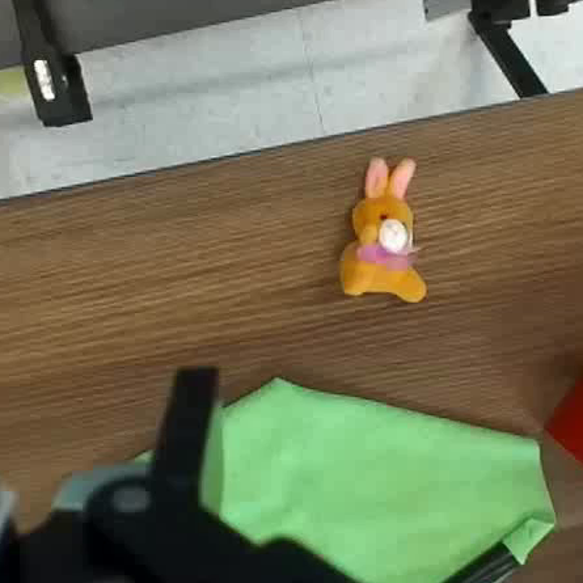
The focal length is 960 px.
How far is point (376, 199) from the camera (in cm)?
54.4
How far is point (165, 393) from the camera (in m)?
0.562
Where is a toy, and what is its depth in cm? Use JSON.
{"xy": [379, 257], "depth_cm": 53.4}
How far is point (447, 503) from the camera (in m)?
0.597
